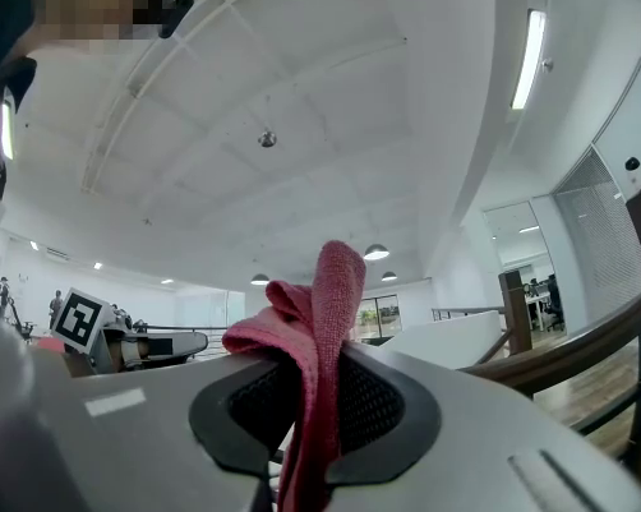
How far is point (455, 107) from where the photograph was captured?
1.044m

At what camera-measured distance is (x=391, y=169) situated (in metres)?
2.958

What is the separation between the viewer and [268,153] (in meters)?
2.563

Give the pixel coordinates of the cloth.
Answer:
(313, 351)

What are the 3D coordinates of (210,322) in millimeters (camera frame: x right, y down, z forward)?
(-3638, 2205, 5695)

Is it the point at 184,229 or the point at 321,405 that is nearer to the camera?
the point at 321,405

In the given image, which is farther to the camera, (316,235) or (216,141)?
(316,235)

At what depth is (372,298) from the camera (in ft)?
22.136

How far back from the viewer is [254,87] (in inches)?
65.50

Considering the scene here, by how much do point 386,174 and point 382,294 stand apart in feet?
15.149

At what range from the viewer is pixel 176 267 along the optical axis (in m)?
3.807

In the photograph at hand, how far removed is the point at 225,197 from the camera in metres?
3.258

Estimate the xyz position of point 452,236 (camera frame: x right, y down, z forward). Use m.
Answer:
(2.031, -0.286, 2.603)

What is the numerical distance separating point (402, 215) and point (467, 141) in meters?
3.177

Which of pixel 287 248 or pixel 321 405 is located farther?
pixel 287 248

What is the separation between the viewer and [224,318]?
18.910ft

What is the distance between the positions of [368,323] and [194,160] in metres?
6.730

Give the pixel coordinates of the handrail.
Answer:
(581, 338)

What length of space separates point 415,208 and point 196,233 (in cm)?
512.6
